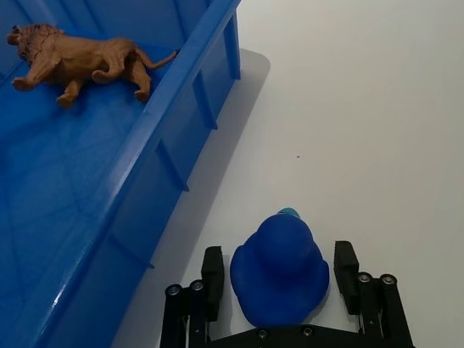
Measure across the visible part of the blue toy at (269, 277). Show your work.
True span: about 4.6 cm
Edge pixels: (235, 295), (320, 252)
Span in the image = sqrt((320 - 235)^2 + (295 - 252)^2) = 95 px
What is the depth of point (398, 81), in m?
0.249
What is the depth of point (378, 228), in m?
0.190
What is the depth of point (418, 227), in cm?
19.1
